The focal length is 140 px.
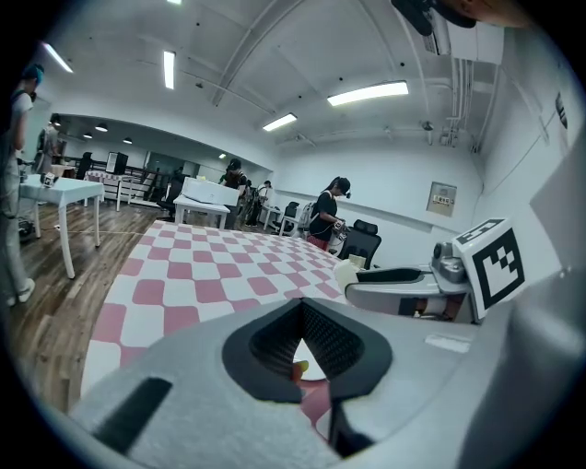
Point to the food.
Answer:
(349, 272)

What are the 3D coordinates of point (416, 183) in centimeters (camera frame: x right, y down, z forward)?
(224.3, -91.9, 193.0)

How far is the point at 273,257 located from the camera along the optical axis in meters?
0.598

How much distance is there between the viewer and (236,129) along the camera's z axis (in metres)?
3.486

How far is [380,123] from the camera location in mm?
2104

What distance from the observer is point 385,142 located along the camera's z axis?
2313mm

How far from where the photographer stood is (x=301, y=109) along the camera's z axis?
259.3cm

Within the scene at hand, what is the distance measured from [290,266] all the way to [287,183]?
4268 millimetres

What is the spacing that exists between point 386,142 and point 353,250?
99.64 inches

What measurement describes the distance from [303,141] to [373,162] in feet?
7.819

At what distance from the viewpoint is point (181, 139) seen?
133.76 inches

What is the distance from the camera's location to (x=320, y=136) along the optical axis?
10.624ft

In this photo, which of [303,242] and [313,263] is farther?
[303,242]

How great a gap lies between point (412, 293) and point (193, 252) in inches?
21.21

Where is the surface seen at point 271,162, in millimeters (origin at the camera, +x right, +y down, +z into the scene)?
(-777, -2551, 4590)

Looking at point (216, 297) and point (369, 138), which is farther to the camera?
point (369, 138)

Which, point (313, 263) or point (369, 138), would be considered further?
point (369, 138)

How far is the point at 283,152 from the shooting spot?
4697 millimetres
